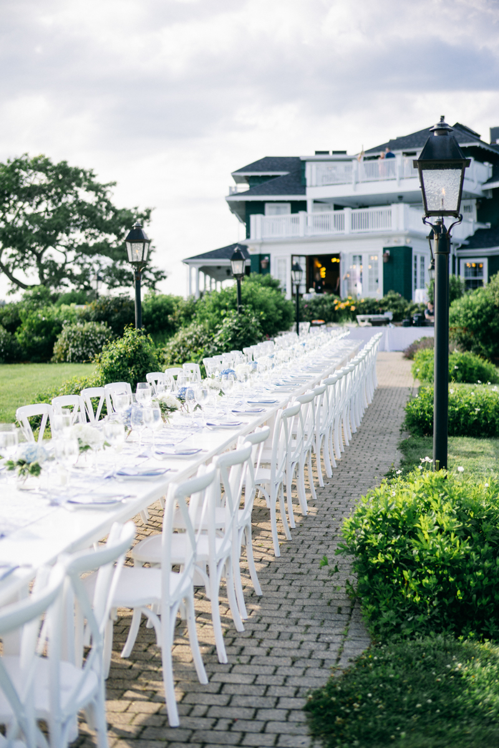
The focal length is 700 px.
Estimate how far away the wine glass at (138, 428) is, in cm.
452.3
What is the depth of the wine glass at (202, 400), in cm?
578.9
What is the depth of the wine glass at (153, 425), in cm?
446.9
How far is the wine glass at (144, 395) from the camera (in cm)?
541.8
